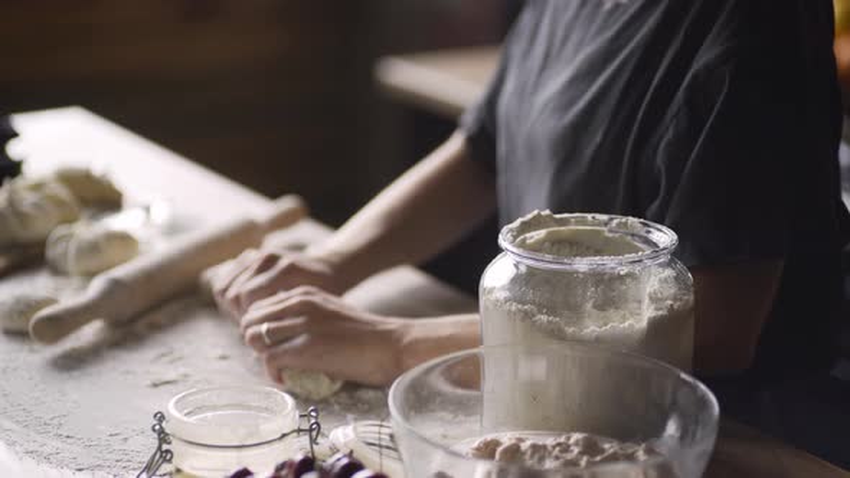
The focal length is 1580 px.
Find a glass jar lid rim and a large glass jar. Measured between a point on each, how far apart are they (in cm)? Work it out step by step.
Glass jar lid rim: at (600, 261), depth ≈ 115.0 cm
Large glass jar: at (581, 307), depth ≈ 117.0 cm
Difference in the image plane ≈ 3.6 cm
Depth difference = 117.0 − 115.0 = 2.0 cm
Total distance = √(difference in the image plane² + depth difference²) = √(3.6² + 2.0²) = 4.1 cm
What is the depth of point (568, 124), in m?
1.449
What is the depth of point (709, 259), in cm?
127.7
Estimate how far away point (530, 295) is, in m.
1.173
